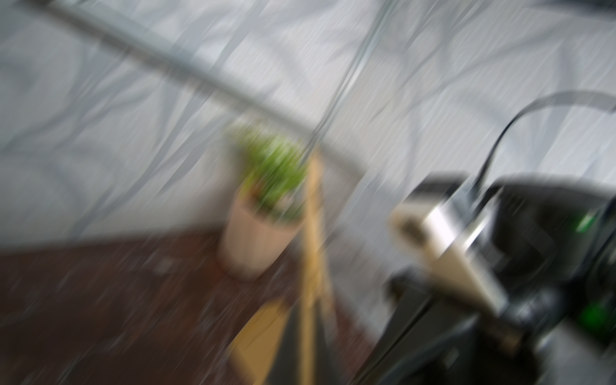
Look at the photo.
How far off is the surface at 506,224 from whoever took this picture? 17.7 cm
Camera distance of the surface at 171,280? 46.1 cm
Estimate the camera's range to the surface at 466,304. 15.3 cm
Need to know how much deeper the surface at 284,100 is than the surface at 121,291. 27.0 cm
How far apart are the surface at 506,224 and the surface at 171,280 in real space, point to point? 55.7 cm
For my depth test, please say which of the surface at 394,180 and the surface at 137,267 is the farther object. the surface at 394,180
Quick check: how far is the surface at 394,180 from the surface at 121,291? 74.1 cm
